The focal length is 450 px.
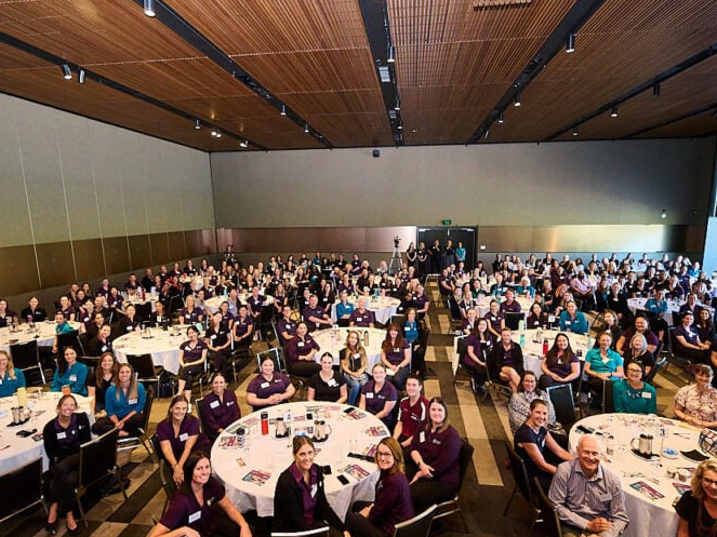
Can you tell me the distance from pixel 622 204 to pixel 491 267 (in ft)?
19.7

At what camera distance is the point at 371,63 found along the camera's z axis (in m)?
8.74

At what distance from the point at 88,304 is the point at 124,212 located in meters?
6.05

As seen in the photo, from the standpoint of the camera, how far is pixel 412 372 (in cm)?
773

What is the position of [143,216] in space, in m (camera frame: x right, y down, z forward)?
(-7.90, -1.86, 16.51)

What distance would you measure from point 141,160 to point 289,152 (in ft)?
22.2

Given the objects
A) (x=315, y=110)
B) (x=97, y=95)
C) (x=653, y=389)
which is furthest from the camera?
(x=315, y=110)

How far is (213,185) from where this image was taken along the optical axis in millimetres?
21901

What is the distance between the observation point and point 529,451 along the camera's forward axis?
4.39m

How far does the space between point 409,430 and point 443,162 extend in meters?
17.0

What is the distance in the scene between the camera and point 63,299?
1021 centimetres

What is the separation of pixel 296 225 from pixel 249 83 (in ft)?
38.3

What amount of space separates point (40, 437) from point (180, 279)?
11.7 m

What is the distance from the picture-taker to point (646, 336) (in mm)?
8125

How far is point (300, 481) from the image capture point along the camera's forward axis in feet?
12.1

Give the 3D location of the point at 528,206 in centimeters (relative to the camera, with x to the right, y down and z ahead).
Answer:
(751, -268, 2004)

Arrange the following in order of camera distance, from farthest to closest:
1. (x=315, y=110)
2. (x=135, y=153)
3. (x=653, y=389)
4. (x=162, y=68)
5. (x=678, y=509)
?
(x=135, y=153) > (x=315, y=110) > (x=162, y=68) > (x=653, y=389) > (x=678, y=509)

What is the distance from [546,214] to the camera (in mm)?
19957

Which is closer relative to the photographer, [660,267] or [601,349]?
[601,349]

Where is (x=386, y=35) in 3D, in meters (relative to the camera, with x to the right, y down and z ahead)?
(0.44, -3.70, 7.37)

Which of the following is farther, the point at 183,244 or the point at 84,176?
the point at 183,244

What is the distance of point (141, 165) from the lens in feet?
54.0

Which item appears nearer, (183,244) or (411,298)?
(411,298)
